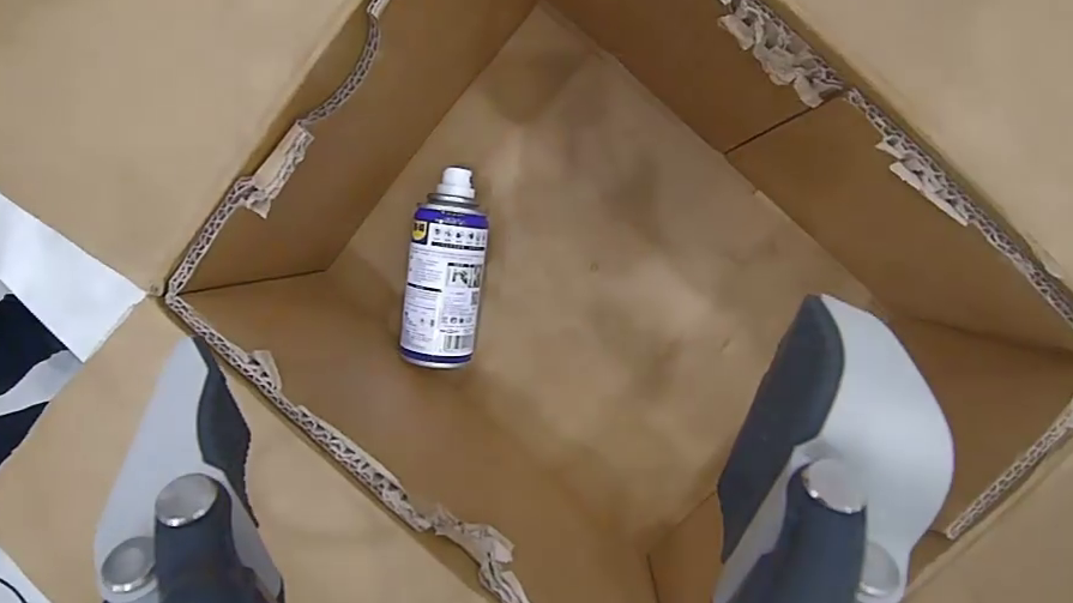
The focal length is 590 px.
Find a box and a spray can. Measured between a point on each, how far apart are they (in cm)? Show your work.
Box: pixel (446, 76), depth ~ 31.8 cm
Spray can: pixel (440, 270), depth ~ 32.8 cm
Difference across the image ~ 10.7 cm
Depth difference = 32.8 - 31.8 = 1.0 cm
Total distance = sqrt(difference across the image**2 + depth difference**2) = sqrt(10.7**2 + 1.0**2) = 10.7 cm
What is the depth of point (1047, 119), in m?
0.186
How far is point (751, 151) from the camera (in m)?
0.311
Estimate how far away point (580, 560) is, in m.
0.302
